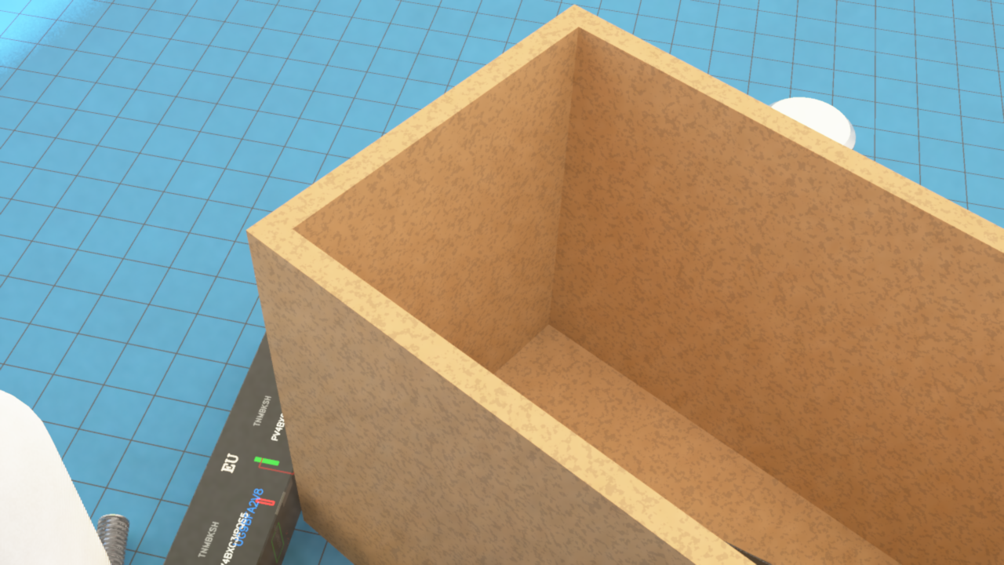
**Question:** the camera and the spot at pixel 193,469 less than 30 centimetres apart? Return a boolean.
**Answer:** False

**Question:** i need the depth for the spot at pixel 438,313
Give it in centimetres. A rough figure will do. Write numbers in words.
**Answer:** Fifty-six centimetres

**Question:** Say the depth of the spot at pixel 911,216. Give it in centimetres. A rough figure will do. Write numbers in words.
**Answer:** Forty-five centimetres

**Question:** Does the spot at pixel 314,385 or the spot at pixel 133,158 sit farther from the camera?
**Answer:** The spot at pixel 133,158

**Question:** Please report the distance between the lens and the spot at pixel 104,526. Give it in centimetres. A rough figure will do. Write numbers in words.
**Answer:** Fifty-seven centimetres

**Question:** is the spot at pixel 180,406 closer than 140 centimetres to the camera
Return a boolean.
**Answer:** True

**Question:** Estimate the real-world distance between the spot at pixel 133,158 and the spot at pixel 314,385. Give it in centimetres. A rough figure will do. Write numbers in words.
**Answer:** Thirty-seven centimetres

